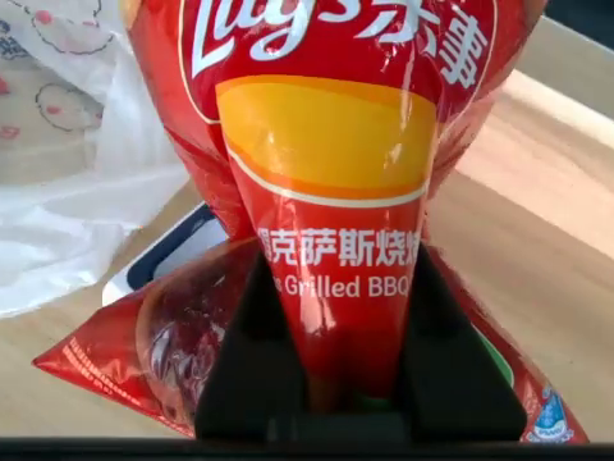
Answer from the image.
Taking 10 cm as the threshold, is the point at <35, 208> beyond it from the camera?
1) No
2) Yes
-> 2
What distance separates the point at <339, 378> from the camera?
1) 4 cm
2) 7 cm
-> 2
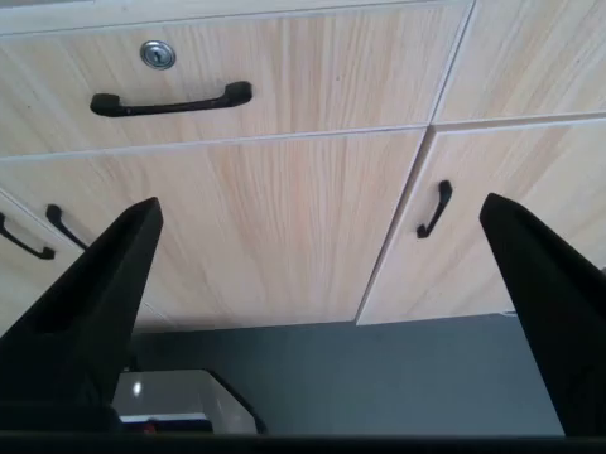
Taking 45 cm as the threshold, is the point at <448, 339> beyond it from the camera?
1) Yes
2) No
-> 1
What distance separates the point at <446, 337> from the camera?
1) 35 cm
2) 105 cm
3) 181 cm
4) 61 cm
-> 2
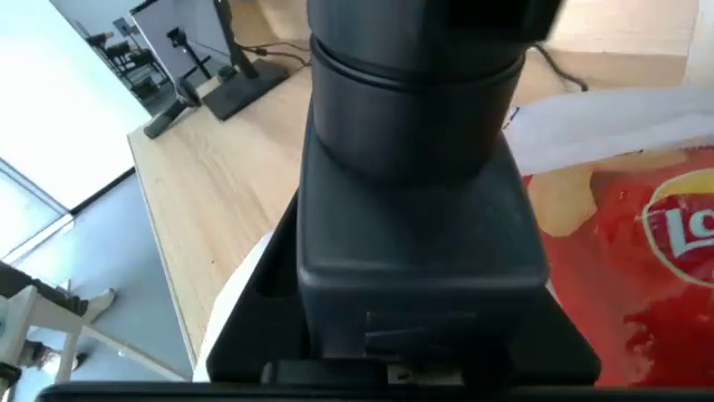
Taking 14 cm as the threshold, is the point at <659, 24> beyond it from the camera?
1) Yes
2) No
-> 1
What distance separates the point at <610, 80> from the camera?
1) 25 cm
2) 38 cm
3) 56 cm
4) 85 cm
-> 2
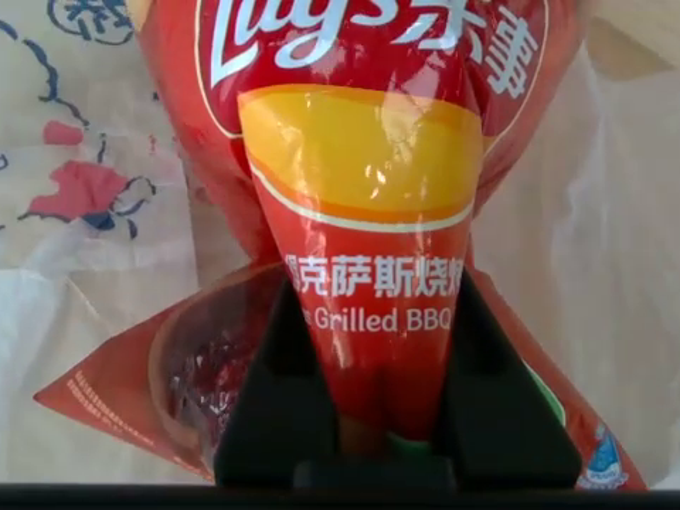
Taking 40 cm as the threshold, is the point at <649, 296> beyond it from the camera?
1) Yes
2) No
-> 2
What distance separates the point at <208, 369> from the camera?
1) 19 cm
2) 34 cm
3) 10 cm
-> 3
